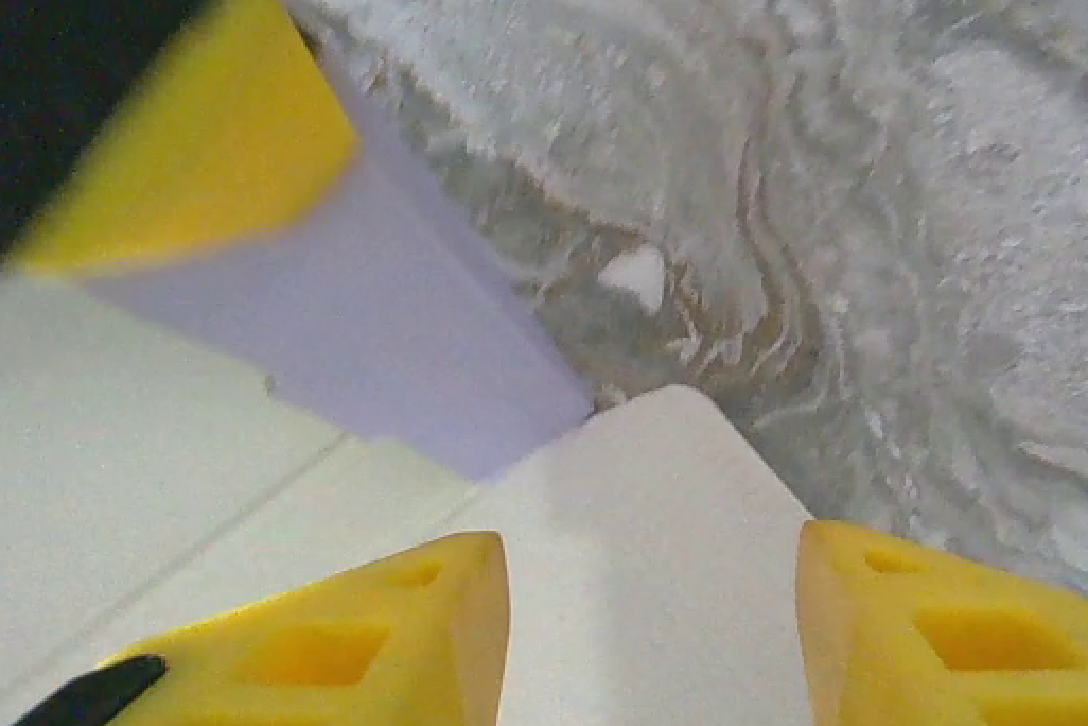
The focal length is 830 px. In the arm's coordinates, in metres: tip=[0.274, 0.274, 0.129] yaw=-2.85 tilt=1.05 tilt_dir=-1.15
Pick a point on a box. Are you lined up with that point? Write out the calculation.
Box: pixel (153, 442)
Where the gripper would land, going straight down: (756, 682)
Gap right in the image ~ -0.174 m
Gap up in the image ~ 0.069 m
Image right, in the arm's axes = (cos(yaw), sin(yaw)) = (cos(-2.85), sin(-2.85)) = (-0.958, -0.287)
Image up, in the arm's axes = (-sin(yaw), cos(yaw)) = (0.287, -0.958)
Move = gap right * image right + gap up * image up = -0.174 * (-0.958, -0.287) + 0.069 * (0.287, -0.958) = (0.186, -0.016) m
Target = tip + move = (0.274, 0.274) + (0.186, -0.016) = (0.460, 0.258) m
Length of the move = sqrt(0.186**2 + (-0.016)**2) = 0.187 m
Lined up (within 0.02 m)? 0.187 >= 0.02, so no
